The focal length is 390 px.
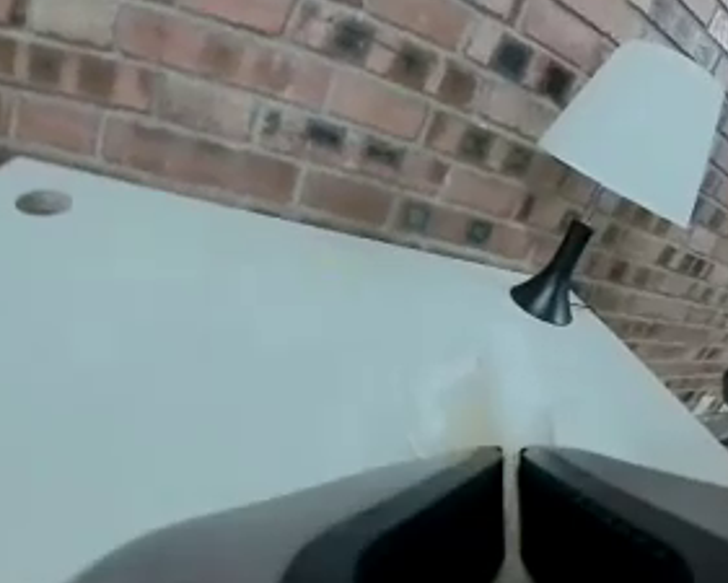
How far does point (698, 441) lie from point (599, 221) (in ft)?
1.295

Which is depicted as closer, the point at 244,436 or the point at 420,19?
the point at 244,436

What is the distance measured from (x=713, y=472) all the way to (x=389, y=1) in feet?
2.039

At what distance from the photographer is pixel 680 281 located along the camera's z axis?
0.681 metres

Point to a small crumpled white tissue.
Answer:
[459, 405]

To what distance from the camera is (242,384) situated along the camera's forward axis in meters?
0.276

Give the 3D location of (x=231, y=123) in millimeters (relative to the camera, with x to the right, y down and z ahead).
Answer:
(-160, -187, 443)

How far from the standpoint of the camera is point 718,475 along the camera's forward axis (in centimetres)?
26.9

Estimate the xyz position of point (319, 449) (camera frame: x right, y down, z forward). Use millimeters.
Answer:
(-30, 98, 249)

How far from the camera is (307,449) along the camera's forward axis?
0.246 metres

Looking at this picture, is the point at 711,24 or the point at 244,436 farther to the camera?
the point at 711,24

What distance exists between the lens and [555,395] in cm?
34.7

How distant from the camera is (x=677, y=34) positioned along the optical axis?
39.1 cm

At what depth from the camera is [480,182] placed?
0.513 m

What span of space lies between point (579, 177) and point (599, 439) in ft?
1.326

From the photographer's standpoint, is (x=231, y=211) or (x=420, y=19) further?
(x=231, y=211)

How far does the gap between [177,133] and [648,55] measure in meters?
0.535

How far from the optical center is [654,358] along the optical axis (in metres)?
0.816
